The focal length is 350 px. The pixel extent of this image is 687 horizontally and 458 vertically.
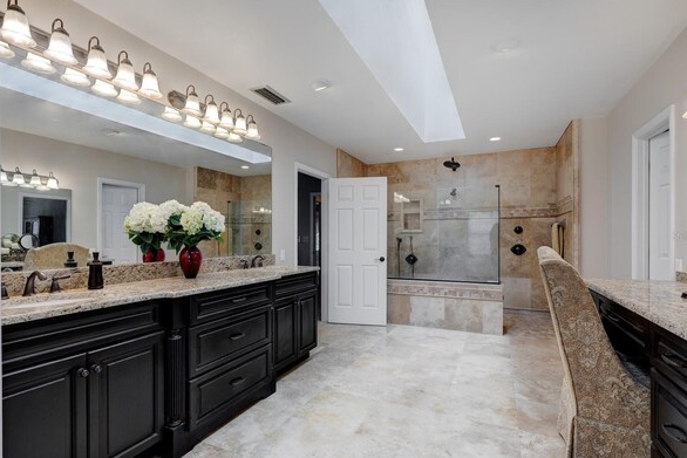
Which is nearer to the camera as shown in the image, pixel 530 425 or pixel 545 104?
pixel 530 425

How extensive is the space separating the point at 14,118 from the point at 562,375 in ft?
13.7

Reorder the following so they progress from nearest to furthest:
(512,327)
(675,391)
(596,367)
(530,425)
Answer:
(675,391) → (596,367) → (530,425) → (512,327)

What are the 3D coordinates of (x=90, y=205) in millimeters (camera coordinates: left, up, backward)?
(1571, 145, -2154)

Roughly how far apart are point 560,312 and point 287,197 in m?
3.05

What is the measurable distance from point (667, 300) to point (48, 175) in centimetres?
324

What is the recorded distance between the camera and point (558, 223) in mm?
5025

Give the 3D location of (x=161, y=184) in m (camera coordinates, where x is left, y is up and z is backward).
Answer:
(1.36, 0.33, -2.59)

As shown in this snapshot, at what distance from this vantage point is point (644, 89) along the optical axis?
3034 millimetres

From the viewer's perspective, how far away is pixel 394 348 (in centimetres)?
369

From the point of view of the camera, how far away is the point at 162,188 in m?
2.59

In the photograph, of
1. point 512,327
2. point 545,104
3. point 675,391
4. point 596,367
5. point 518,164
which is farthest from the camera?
point 518,164

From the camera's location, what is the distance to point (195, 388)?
194cm

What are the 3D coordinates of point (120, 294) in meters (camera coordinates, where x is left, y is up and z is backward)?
(1.12, -0.33, -1.73)

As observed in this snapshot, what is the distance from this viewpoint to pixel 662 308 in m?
1.38

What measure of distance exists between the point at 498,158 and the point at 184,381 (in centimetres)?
554

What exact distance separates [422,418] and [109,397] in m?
1.79

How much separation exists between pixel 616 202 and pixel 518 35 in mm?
2308

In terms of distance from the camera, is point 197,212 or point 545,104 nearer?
point 197,212

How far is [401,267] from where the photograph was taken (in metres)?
5.27

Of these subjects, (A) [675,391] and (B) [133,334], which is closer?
(A) [675,391]

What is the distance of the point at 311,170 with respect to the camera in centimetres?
453

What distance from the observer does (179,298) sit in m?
1.89
